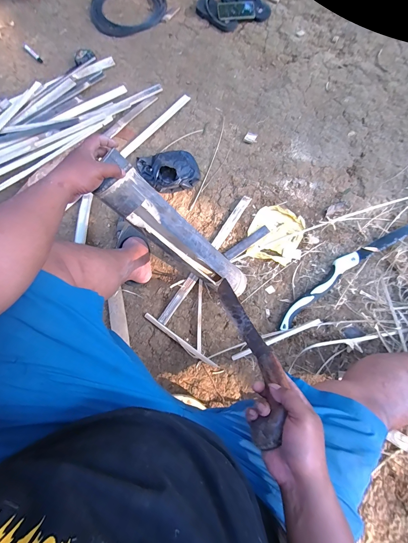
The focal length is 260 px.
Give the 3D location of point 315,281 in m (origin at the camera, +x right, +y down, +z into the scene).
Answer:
(0.335, 0.030, 0.773)

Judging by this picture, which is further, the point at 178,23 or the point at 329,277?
the point at 178,23

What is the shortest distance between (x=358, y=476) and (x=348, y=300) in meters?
0.464

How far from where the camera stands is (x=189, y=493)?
22.9cm

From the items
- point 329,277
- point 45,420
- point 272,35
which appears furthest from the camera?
point 272,35

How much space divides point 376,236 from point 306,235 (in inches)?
8.51

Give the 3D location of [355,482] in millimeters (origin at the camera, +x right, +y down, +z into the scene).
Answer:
(233, 326, 402)

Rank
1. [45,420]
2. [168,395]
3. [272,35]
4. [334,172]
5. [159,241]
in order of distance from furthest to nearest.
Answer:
[272,35] > [334,172] > [159,241] > [168,395] > [45,420]

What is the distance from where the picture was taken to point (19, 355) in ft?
1.050

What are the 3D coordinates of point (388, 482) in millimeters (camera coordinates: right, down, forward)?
(445, 509, 627)

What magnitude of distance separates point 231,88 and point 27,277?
106.8 cm

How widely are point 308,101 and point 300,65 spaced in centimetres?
21.1

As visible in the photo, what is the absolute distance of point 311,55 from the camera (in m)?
1.069

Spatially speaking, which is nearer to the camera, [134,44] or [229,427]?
[229,427]

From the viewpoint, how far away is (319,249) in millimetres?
809

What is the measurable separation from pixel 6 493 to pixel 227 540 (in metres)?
0.169

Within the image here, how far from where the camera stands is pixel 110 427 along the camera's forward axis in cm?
28.1

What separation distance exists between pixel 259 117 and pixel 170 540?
1131 millimetres

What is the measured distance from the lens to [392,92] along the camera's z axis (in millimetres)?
995

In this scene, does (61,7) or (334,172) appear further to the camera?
(61,7)

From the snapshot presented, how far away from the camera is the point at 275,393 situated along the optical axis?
354 millimetres

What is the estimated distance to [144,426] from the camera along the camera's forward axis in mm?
285

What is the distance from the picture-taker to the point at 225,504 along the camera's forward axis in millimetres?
232
